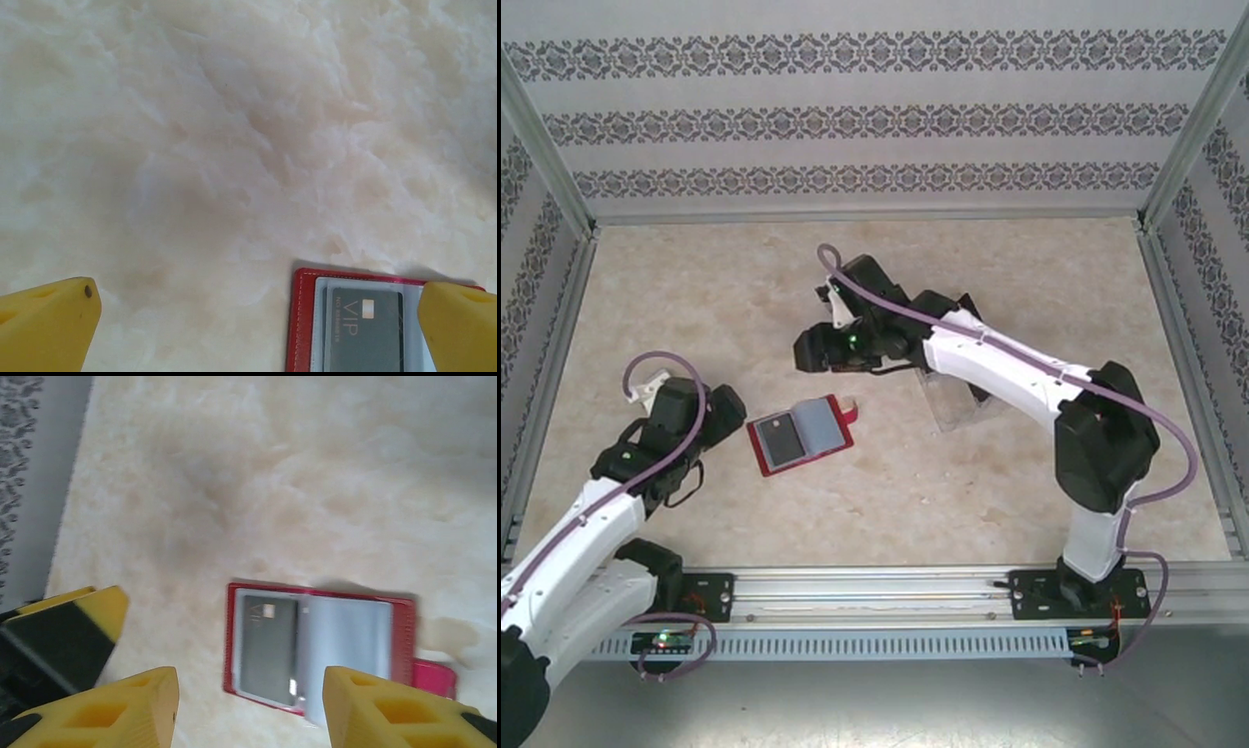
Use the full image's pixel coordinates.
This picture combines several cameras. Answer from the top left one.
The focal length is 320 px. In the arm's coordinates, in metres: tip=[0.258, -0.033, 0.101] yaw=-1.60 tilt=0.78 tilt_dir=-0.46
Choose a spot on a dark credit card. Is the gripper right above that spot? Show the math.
Dark credit card: at (362, 329)
Where the gripper would land: (195, 277)
Offset right in the image ≈ 0.102 m
Offset up in the image ≈ -0.033 m
Image right, in the arm's axes = (cos(yaw), sin(yaw)) = (cos(-1.60), sin(-1.60)) = (-0.029, -1.000)
Image up, in the arm's axes = (-sin(yaw), cos(yaw)) = (1.000, -0.029)
Move = offset right × image right + offset up × image up = 0.102 × (-0.029, -1.000) + (-0.033) × (1.000, -0.029) = (-0.036, -0.101) m
New position = tip + move = (0.258, -0.033) + (-0.036, -0.101) = (0.222, -0.134) m
Length of the move = √((-0.036)² + (-0.101)²) = 0.107 m
Lined up (within 0.02 m)? 0.107 ≥ 0.02, so no
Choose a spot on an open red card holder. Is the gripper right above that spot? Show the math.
Open red card holder: at (304, 319)
Where the gripper would land: (195, 277)
Offset right in the image ≈ 0.065 m
Offset up in the image ≈ -0.025 m
Image right, in the arm's axes = (cos(yaw), sin(yaw)) = (cos(-1.60), sin(-1.60)) = (-0.029, -1.000)
Image up, in the arm's axes = (-sin(yaw), cos(yaw)) = (1.000, -0.029)
Move = offset right × image right + offset up × image up = 0.065 × (-0.029, -1.000) + (-0.025) × (1.000, -0.029) = (-0.027, -0.064) m
New position = tip + move = (0.258, -0.033) + (-0.027, -0.064) = (0.231, -0.097) m
Length of the move = √((-0.027)² + (-0.064)²) = 0.069 m
Lined up (within 0.02 m)? 0.069 ≥ 0.02, so no
